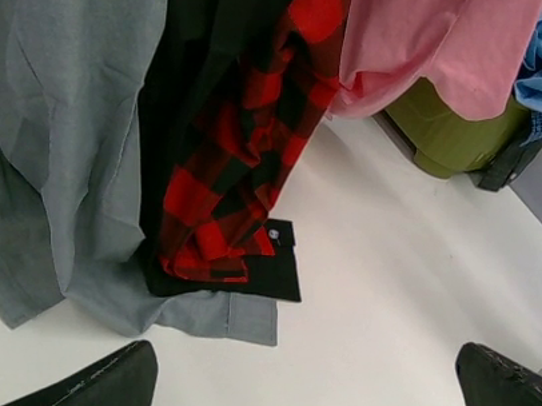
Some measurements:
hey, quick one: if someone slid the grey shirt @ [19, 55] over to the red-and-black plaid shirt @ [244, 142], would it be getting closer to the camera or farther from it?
farther
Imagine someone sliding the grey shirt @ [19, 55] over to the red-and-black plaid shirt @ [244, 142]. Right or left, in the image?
right
